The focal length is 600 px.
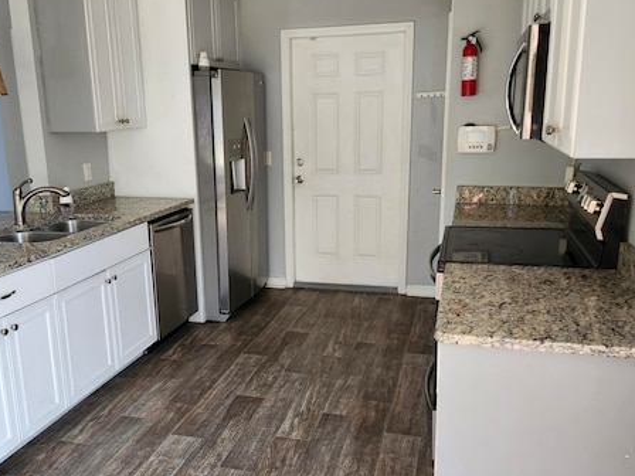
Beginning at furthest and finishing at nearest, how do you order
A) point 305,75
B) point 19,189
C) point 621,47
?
point 305,75 → point 19,189 → point 621,47

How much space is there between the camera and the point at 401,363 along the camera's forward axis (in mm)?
3516

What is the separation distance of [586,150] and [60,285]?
2278 millimetres

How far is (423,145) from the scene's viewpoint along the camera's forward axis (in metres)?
4.45

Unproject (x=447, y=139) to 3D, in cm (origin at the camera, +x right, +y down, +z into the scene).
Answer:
(74, -57, 347)

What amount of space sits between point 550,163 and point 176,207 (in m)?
2.24

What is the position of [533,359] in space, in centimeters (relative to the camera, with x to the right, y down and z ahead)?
(57, 32, 160)

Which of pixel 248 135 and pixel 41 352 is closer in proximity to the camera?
pixel 41 352

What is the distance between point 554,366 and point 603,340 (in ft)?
0.45

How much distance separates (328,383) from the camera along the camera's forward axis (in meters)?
3.28

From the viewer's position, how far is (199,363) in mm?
3538

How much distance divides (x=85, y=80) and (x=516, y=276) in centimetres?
260

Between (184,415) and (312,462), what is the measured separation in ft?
2.47

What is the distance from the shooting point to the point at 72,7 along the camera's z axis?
3293 mm

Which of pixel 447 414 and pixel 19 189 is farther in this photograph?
pixel 19 189

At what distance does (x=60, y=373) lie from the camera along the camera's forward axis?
2.73m

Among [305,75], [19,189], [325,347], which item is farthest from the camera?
[305,75]

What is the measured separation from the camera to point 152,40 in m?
3.88

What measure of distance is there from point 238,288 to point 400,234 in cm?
132

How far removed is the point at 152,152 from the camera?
13.2 feet

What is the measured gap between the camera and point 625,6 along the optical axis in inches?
54.0

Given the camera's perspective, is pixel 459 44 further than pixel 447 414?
Yes

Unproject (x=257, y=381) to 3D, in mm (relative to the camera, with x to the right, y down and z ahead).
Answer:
(-338, 805, 3296)
